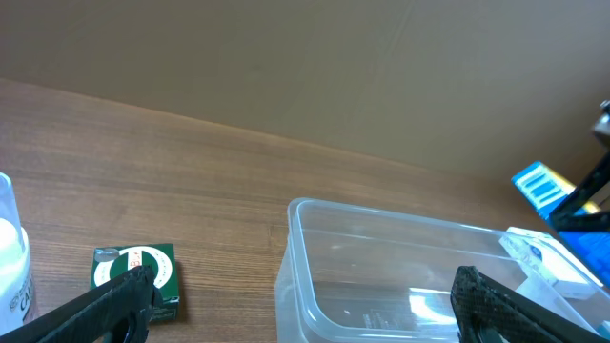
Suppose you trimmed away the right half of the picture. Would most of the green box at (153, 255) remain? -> Yes
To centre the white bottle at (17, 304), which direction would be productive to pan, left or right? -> Left
